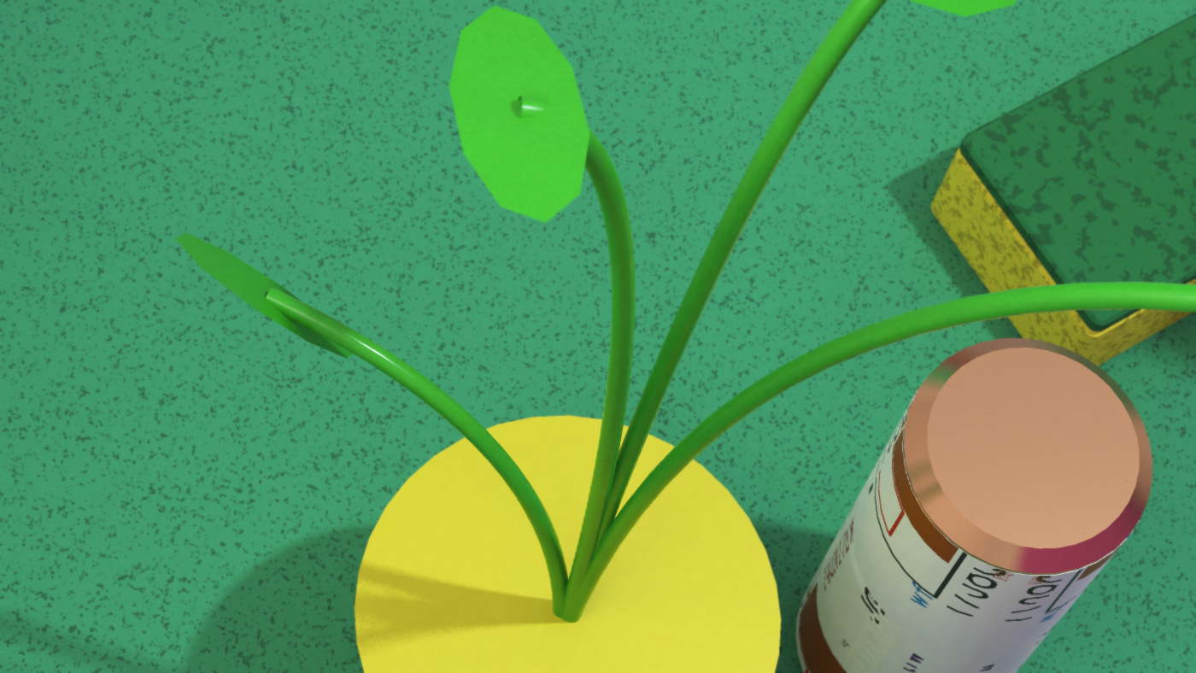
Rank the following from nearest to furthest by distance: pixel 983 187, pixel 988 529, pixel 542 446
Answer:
pixel 988 529 → pixel 542 446 → pixel 983 187

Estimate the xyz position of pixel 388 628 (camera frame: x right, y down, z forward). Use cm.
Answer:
(-4.5, 6.3, 59.8)

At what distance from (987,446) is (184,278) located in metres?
0.237

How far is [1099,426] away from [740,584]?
0.087 meters

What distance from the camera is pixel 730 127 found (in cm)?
75.5

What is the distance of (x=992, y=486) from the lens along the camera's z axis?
0.572 metres

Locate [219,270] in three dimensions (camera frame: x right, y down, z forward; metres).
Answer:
(-0.070, -0.012, 0.519)

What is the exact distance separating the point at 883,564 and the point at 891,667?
0.139 ft

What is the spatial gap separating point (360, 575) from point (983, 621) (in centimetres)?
13.4

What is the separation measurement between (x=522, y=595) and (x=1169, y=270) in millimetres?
204

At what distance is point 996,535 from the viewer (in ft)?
1.864

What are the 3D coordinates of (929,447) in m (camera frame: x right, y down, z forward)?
(0.068, 0.023, 0.574)

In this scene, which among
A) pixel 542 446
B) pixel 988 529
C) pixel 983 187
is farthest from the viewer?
pixel 983 187

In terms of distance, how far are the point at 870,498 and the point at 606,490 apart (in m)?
0.097

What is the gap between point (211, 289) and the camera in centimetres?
71.7

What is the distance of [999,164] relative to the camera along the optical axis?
713mm

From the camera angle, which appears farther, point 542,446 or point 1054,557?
point 542,446

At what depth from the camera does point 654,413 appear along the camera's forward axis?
504 mm

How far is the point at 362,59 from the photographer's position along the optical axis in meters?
0.750

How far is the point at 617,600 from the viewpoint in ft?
1.989

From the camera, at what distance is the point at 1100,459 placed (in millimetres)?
578

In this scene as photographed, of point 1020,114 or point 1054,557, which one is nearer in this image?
point 1054,557

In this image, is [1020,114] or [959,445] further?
[1020,114]
